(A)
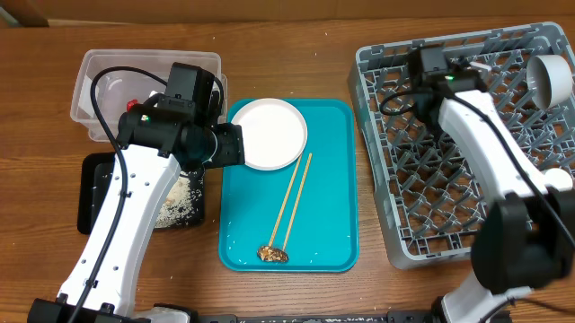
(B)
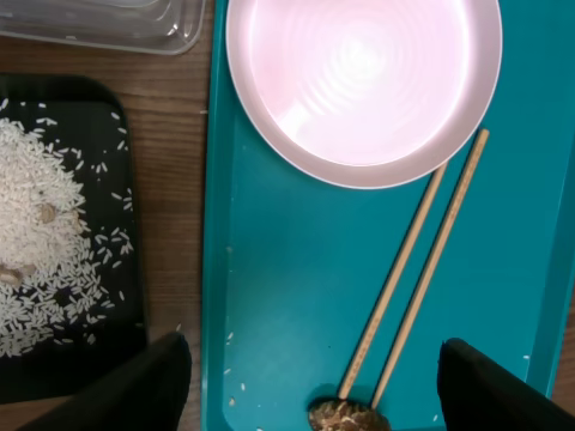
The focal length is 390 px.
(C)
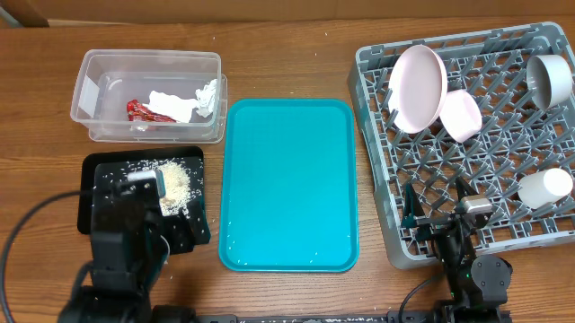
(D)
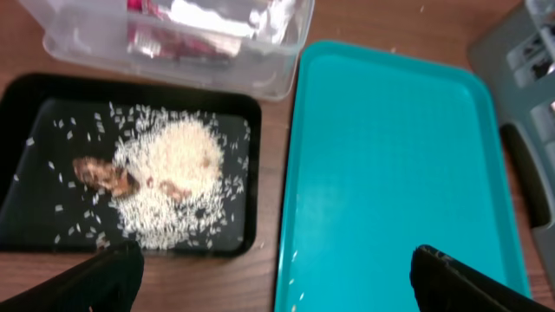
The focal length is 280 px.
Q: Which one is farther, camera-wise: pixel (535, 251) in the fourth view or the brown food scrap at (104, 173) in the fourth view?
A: It's pixel (535, 251) in the fourth view.
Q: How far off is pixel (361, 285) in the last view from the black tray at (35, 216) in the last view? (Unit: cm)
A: Best guess: 35.3 centimeters.
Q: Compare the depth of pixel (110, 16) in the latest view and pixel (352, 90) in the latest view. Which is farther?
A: Pixel (352, 90) in the latest view is further.
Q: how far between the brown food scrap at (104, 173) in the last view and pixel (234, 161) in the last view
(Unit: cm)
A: Close to 13.8 centimeters.
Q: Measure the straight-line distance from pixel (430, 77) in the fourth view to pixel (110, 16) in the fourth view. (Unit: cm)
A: I'd say 44.2 centimeters.
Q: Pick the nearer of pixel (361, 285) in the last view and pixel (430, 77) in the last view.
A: Pixel (361, 285) in the last view.
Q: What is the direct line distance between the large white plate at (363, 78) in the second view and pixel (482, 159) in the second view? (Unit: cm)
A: It's about 11.4 centimeters.
